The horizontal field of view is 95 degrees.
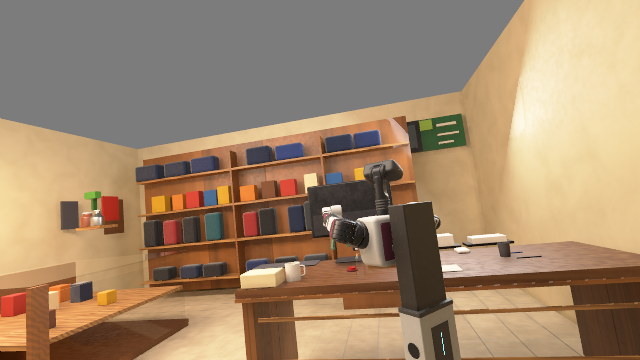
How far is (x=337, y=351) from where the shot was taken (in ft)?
8.822

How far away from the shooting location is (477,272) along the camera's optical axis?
1.622 metres

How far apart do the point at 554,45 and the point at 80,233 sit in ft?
22.236

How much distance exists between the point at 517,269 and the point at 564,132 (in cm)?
160.4

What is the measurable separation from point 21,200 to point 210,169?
8.425ft

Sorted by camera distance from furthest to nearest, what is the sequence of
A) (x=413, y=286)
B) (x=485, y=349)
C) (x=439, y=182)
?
(x=439, y=182)
(x=485, y=349)
(x=413, y=286)

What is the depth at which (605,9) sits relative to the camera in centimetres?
191.0

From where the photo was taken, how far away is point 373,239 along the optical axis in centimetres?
118.9

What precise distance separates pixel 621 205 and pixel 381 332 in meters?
2.205

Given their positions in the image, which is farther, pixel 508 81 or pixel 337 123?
pixel 337 123

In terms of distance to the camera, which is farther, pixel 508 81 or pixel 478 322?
pixel 508 81

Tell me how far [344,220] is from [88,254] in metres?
5.677

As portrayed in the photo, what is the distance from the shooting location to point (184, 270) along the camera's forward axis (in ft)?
16.707

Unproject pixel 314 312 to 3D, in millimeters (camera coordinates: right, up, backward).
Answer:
(-71, -1709, -3804)

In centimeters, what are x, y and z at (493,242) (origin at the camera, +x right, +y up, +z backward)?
(140.9, -50.8, -239.5)

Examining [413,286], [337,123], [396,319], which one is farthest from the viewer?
[337,123]

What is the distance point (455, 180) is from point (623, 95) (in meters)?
3.182

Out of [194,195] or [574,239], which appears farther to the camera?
[194,195]

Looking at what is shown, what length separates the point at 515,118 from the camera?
3.301 meters

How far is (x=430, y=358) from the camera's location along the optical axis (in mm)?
1055

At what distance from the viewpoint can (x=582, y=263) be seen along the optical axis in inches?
61.58

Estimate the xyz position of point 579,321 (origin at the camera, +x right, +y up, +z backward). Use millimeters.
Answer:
(1842, -1005, -2094)

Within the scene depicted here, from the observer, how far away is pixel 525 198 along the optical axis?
3.321m
